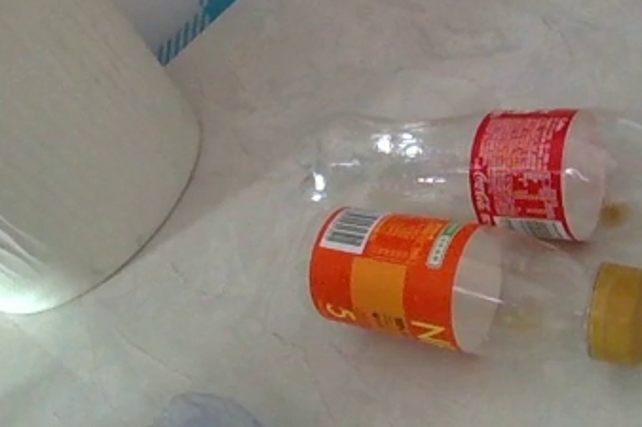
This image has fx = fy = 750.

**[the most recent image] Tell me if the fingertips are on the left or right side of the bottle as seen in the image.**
left

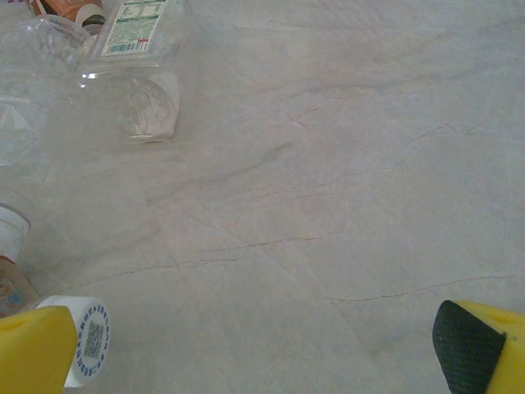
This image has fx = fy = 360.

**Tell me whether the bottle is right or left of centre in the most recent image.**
left

